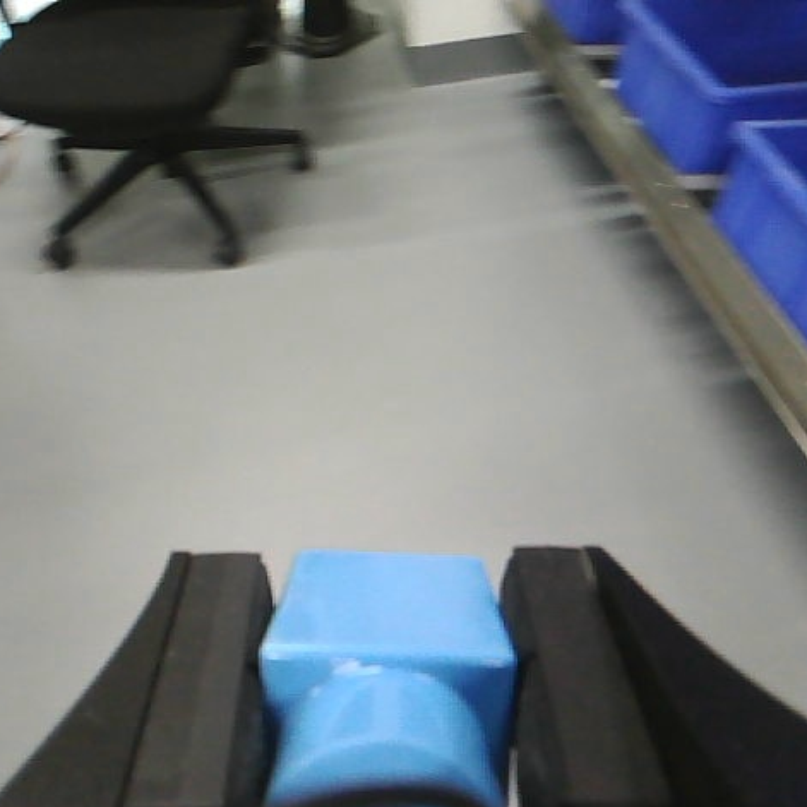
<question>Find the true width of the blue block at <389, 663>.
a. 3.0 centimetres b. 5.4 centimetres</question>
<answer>a</answer>
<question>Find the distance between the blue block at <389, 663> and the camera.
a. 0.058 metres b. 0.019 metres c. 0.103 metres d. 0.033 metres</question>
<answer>c</answer>
